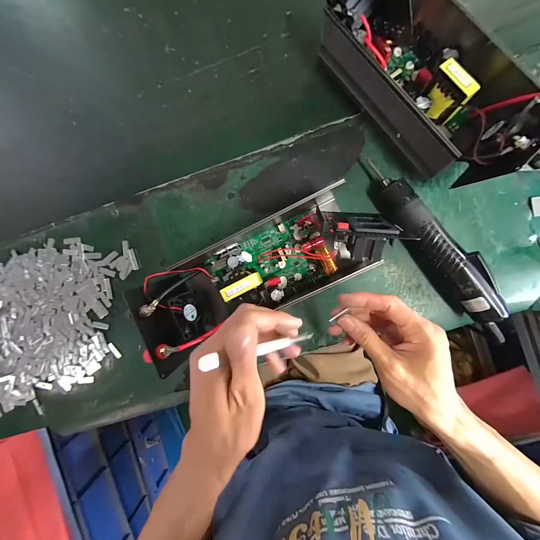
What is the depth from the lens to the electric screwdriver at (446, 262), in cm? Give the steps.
Opposite edges: (367, 159), (501, 321)
True size across the view ≈ 25.4 cm
Apparent size = √((501 - 367)² + (321 - 159)²) = 210 px
Focal length ≈ 230 px
Depth = focal length · true size / apparent size = 230 · 25.4 / 210 = 27.8 cm
